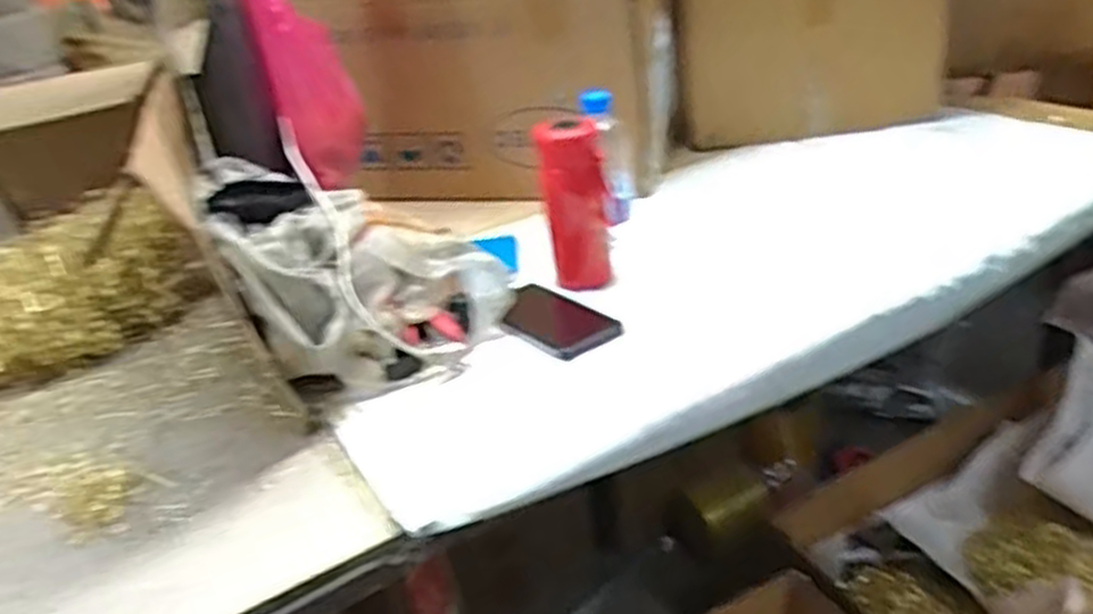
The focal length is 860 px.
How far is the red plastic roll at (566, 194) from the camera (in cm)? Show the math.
Endpoints: (561, 119), (590, 290)
Actual span ≈ 18.2 cm
Span in pixels = √((590 - 561)² + (290 - 119)²) = 173 px
Depth = focal length · actual span / span in pixels = 860 · 18.2 / 173 = 90.5 cm
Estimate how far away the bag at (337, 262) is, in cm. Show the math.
Endpoints: (279, 119), (430, 376)
Actual span ≈ 29.8 cm
Span in pixels = √((430 - 279)² + (376 - 119)²) = 298 px
Depth = focal length · actual span / span in pixels = 860 · 29.8 / 298 = 86.0 cm
